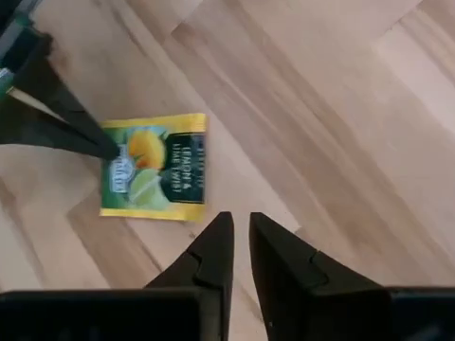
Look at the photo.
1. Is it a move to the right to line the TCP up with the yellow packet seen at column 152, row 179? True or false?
false
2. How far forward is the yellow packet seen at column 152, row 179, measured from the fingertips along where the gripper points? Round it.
Roughly 9 cm ahead of the tips.
